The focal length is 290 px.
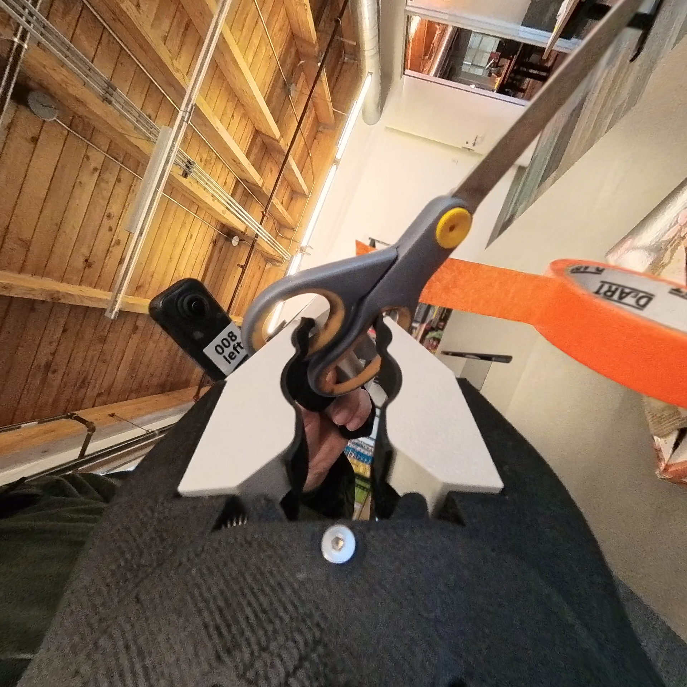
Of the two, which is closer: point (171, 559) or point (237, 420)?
point (171, 559)

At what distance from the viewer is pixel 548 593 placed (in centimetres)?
4.5

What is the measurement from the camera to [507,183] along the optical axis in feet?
15.163

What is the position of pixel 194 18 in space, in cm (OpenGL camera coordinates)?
(-120.3, 262.5, -232.7)

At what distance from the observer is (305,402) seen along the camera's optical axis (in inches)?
7.45

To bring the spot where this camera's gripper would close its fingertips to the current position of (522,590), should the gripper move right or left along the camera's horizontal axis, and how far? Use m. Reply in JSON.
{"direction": "right", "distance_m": 0.029}

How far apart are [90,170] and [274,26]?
2.722 metres

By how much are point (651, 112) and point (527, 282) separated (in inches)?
24.90

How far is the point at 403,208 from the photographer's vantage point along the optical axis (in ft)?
15.695

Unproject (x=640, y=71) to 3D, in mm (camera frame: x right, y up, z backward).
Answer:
(2275, 2086, -2209)

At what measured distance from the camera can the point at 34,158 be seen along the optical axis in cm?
179.1

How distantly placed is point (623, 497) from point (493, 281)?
29.1 centimetres

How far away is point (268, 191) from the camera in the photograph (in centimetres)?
384.9

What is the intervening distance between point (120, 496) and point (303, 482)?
0.136 ft

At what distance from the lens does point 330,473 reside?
0.925 feet

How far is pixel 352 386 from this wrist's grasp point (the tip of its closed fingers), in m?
0.044

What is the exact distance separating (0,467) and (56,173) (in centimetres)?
199.7

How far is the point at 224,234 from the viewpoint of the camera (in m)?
3.730

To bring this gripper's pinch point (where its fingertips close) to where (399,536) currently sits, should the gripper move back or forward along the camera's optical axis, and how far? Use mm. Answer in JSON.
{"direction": "back", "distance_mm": 102}

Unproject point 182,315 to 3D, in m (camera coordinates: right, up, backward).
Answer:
(-0.122, 0.021, -0.219)

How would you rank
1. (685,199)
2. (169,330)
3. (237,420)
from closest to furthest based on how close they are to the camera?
(237,420), (169,330), (685,199)

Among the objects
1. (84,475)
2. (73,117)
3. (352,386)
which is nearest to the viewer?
(352,386)

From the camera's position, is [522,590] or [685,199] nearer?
[522,590]

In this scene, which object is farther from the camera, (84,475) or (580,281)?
(84,475)

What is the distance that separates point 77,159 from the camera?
6.549 ft

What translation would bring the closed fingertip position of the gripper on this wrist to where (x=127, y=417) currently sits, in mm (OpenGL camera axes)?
(-2218, -775, -2805)

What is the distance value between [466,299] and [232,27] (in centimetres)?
408.0
